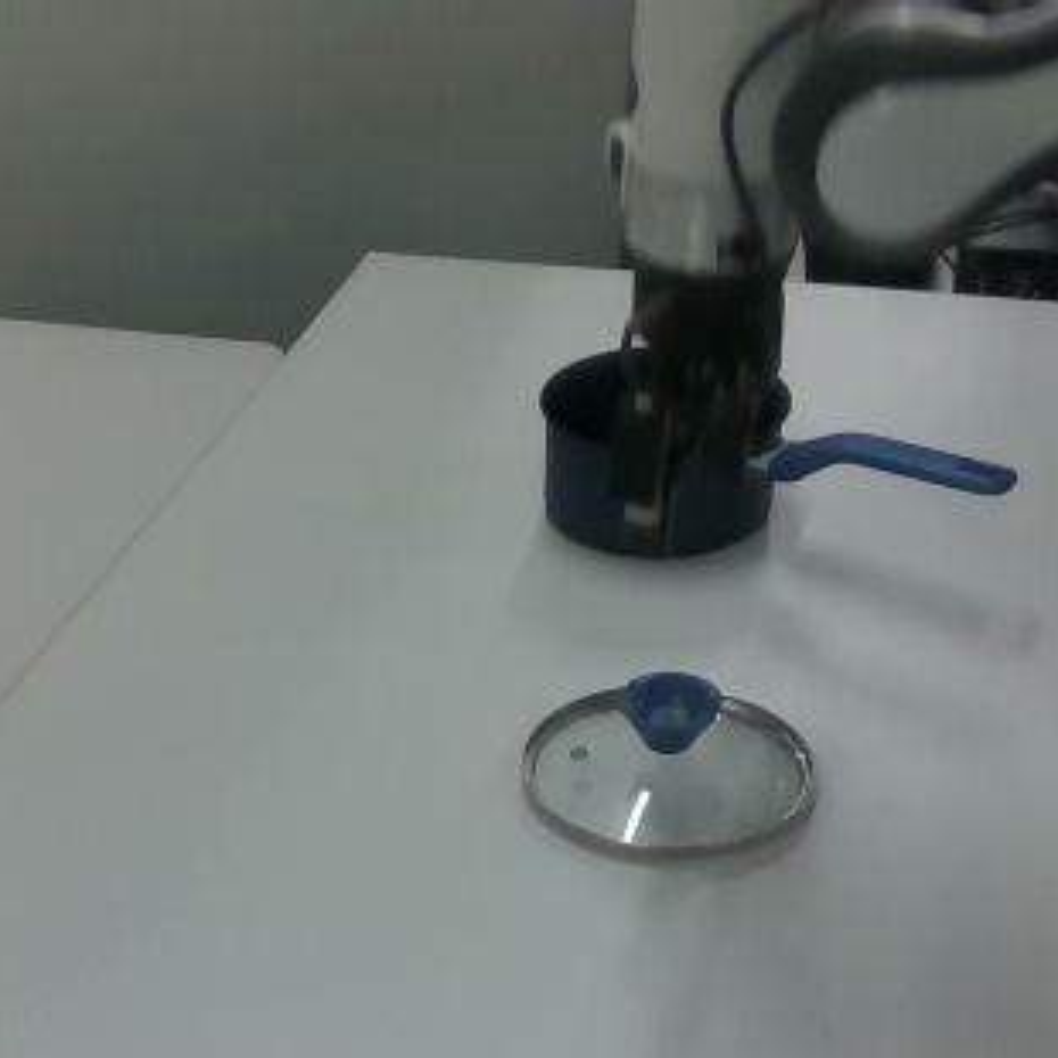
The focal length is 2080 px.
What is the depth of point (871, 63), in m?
0.85
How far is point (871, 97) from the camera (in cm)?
84.8
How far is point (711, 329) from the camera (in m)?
1.04
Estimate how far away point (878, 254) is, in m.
0.90
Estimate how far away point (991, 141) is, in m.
0.84
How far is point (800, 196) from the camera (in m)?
0.89
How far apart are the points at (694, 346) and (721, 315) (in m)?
0.02
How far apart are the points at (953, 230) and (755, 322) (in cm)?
16.8
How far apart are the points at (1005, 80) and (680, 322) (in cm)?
23.0
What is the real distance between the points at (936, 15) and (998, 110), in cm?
5.7
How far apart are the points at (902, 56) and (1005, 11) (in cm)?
8.1
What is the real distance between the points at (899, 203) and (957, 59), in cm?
5.9
